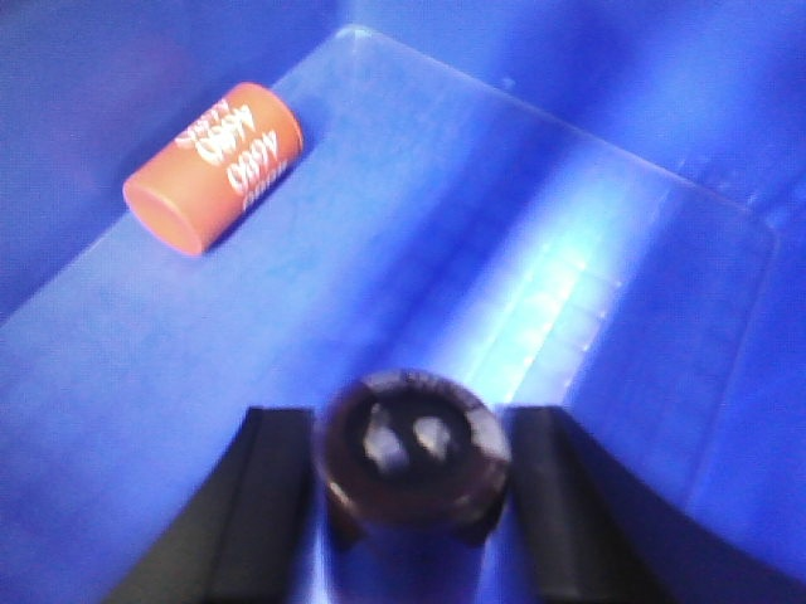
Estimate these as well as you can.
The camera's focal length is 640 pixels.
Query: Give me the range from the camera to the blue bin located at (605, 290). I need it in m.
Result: 0.34 m.
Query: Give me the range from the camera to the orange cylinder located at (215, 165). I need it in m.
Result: 0.31 m.
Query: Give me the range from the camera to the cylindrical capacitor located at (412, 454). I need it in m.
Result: 0.09 m.
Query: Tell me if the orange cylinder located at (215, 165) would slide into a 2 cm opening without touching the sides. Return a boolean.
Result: False
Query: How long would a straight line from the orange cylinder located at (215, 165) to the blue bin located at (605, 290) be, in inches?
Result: 8 in.
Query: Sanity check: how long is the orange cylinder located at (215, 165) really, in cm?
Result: 9 cm.
